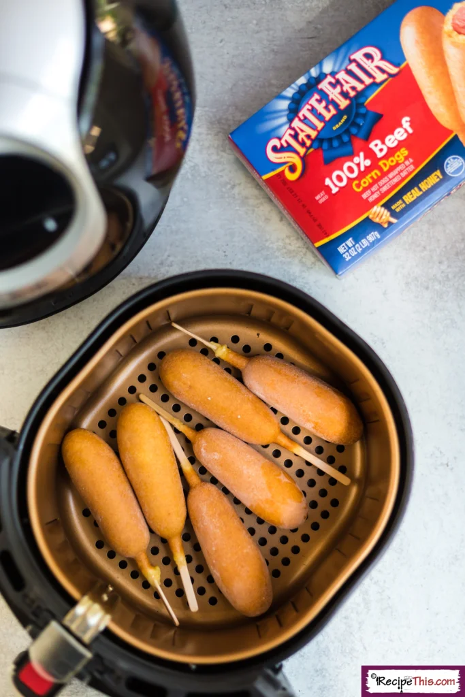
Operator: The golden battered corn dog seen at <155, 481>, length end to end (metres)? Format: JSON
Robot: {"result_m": 0.16}
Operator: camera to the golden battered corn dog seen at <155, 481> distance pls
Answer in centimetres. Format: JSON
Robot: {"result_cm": 56}
